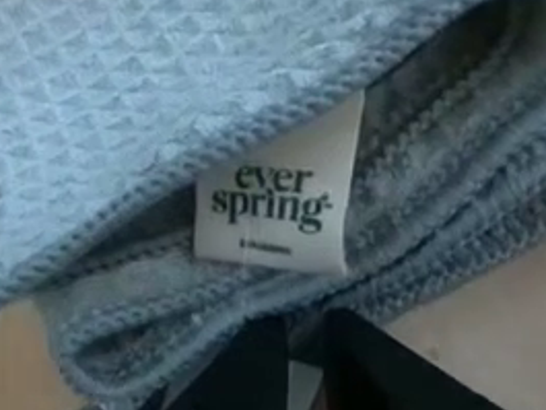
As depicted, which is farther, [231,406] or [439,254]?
[439,254]

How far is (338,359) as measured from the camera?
0.307ft

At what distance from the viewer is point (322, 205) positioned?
0.295 ft

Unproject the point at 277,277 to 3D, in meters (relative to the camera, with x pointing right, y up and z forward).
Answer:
(0.001, -0.010, 0.096)

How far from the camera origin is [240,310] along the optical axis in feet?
0.322

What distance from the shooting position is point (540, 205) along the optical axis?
10.0 cm

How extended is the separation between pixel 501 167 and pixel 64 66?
68 mm

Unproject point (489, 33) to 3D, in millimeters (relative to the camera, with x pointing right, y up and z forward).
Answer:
(29, 23, 91)

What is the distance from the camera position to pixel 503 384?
0.098m

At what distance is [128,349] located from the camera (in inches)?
3.94

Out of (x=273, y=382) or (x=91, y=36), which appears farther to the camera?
(x=91, y=36)

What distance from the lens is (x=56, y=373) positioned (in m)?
0.131

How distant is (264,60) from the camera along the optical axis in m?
0.090

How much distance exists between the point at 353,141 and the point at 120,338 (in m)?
0.045

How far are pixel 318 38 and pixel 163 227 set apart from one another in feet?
0.111

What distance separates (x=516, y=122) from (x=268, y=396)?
0.158 ft

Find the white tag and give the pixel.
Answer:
[275, 205]
